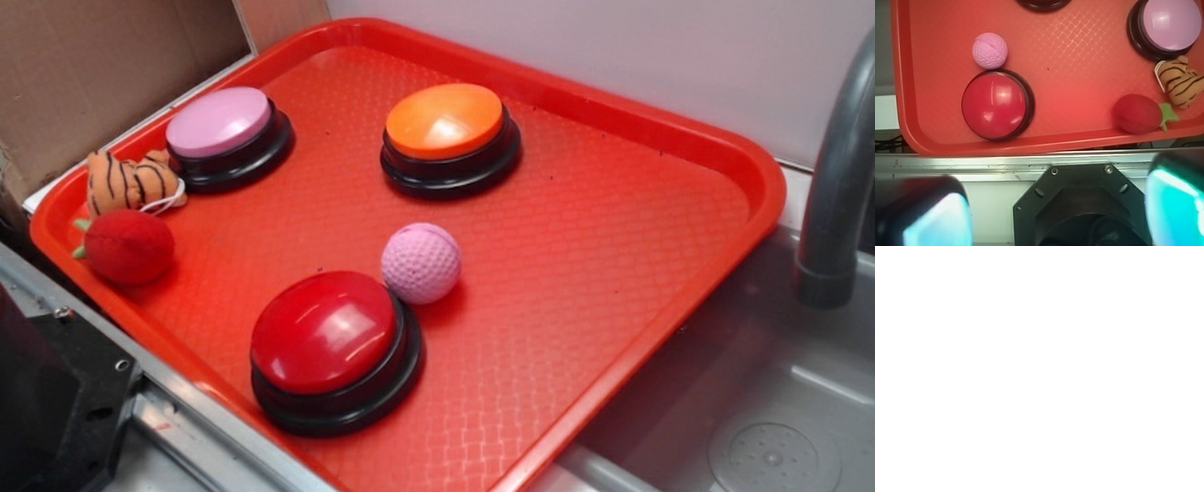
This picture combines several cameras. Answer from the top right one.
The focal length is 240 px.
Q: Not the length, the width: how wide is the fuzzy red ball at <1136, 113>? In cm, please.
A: 5.7 cm
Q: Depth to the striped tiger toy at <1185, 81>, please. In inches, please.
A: 10.5 in
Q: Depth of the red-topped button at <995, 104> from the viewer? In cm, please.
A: 26.2 cm
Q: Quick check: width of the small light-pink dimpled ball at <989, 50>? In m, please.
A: 0.038 m
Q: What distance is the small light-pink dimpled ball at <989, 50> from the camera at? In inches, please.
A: 10.5 in
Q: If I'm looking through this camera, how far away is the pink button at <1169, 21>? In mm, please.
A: 269 mm
